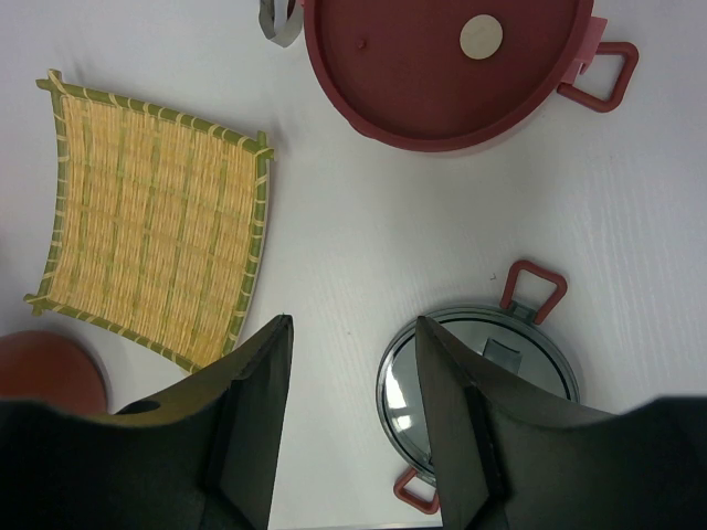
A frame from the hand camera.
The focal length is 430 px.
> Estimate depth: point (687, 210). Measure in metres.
0.260m from the camera.
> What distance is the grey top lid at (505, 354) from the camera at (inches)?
The camera is 11.4in from the grey top lid at (505, 354).
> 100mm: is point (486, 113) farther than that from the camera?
yes
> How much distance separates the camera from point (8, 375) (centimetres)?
About 35.1cm.
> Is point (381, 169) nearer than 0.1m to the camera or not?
no
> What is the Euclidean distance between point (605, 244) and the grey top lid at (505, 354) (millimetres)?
Estimated: 96mm.
